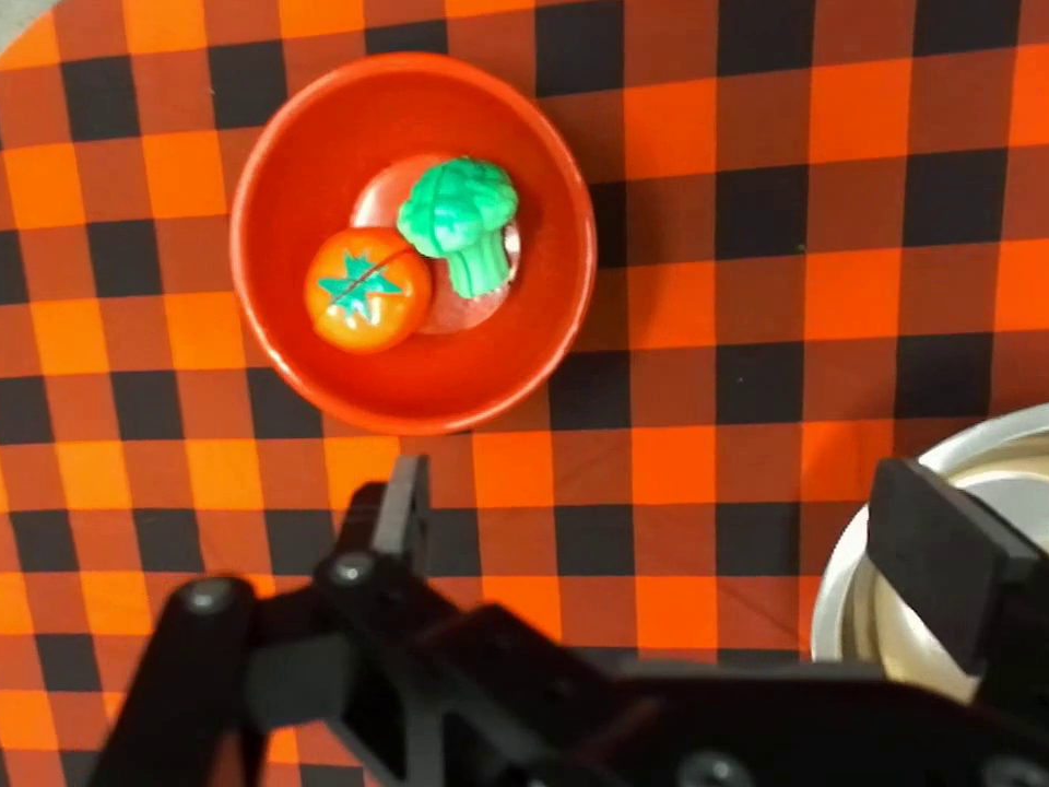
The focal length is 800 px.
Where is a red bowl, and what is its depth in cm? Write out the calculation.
Position in the image: (399, 107)
Edge pixels: (329, 75), (498, 413)
Size in the image = √((498 - 329)² + (413 - 75)²) = 378 px
True size ≈ 17.0 cm
Depth = focal length · true size / size in the image = 800 · 17.0 / 378 = 36.0 cm
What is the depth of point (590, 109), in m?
0.376
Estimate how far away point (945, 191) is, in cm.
35.6
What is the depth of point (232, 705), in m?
0.090
